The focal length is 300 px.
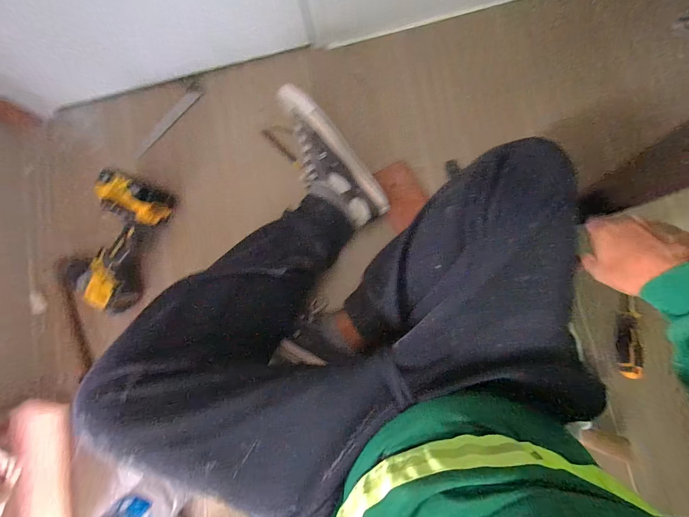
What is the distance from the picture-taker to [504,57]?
1.972 feet

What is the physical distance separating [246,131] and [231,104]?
0.08 metres

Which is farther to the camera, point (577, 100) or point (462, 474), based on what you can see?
point (577, 100)

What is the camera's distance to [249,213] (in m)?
0.63

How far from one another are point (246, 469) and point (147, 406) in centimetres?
14.2

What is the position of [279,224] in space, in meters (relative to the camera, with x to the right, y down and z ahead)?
(-0.114, -0.060, 0.530)

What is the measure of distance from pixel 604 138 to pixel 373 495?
69.3cm

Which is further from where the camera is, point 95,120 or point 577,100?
point 95,120

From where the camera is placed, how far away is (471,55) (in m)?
0.62

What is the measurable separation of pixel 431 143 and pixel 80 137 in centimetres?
75.9

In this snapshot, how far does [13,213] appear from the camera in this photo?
0.70 meters

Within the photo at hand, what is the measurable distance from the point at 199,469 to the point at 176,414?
72 mm

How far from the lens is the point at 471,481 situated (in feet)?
0.88

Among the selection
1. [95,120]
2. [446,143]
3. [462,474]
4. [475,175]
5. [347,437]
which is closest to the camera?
[462,474]

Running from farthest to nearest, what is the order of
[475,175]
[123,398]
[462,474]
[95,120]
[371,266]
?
1. [95,120]
2. [371,266]
3. [475,175]
4. [123,398]
5. [462,474]

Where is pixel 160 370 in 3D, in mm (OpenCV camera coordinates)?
(-219, 133, 363)

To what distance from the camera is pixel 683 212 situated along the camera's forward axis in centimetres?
56.2

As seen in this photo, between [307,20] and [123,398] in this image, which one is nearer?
[123,398]

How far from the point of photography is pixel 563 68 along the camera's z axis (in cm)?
57.0

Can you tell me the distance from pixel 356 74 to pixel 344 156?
23.5cm

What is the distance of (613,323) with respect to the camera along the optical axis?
537 millimetres

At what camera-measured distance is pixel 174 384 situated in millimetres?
367

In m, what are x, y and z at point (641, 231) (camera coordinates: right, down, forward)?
(0.331, -0.030, 0.340)
